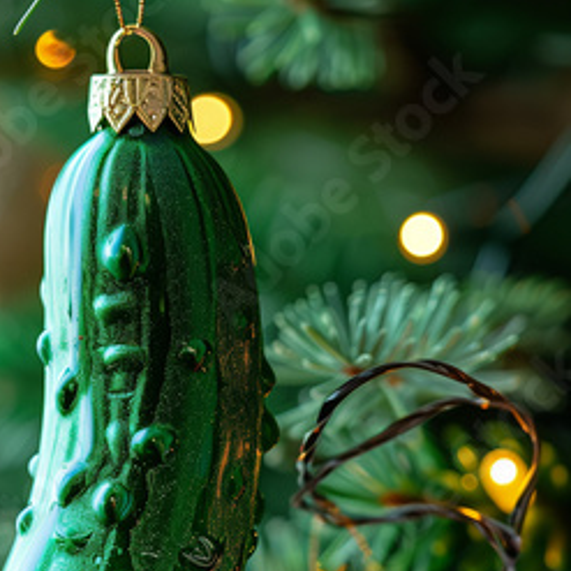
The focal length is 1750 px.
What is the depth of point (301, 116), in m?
0.396
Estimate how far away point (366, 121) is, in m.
0.395
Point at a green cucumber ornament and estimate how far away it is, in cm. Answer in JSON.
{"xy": [121, 477], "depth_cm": 22.7}
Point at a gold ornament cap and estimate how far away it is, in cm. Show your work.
Pixel: (137, 89)
Opposite edges: (93, 77), (188, 102)
Size in the image = √((188 − 93)² + (102 − 77)²) = 98 px
Physical size ≈ 1.3 cm
Distance = focal length × physical size ÷ size in the image = 1750 × 1.3 ÷ 98 = 23.2 cm
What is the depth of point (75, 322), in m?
0.232
